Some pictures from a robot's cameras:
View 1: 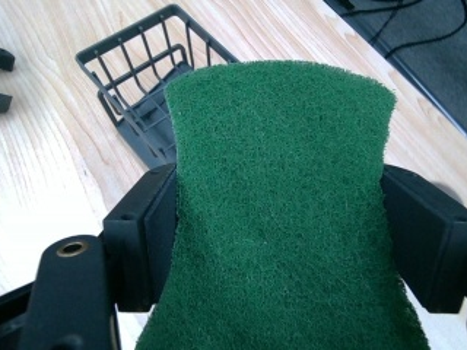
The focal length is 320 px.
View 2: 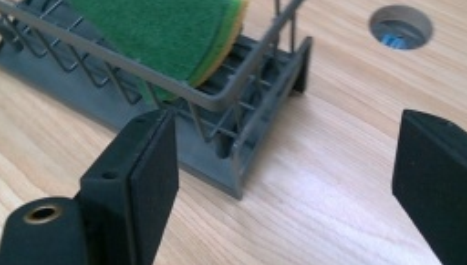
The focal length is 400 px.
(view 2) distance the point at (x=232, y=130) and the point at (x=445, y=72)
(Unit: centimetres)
17.1 cm
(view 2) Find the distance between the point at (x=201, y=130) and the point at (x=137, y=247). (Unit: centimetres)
14.5 cm
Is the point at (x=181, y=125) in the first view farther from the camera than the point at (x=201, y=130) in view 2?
no
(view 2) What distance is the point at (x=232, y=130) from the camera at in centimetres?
22.4 cm
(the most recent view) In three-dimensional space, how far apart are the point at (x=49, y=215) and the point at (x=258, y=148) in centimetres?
18.1 cm
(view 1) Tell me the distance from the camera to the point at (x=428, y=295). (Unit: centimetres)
6.9 cm
